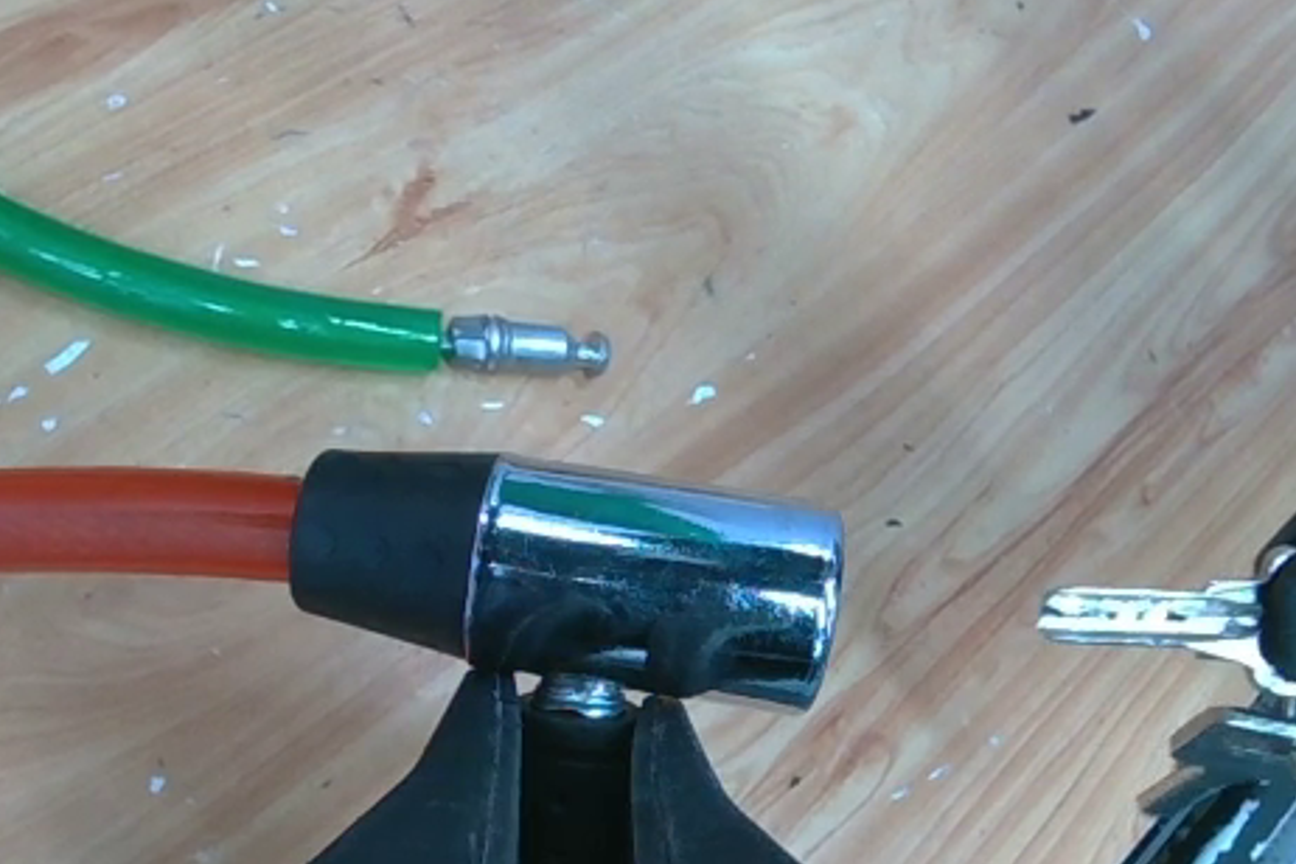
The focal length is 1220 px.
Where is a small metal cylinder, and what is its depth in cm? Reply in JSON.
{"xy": [652, 584], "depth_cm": 12.7}
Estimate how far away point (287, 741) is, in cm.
21.3
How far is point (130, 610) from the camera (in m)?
0.210
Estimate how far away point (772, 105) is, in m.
0.285
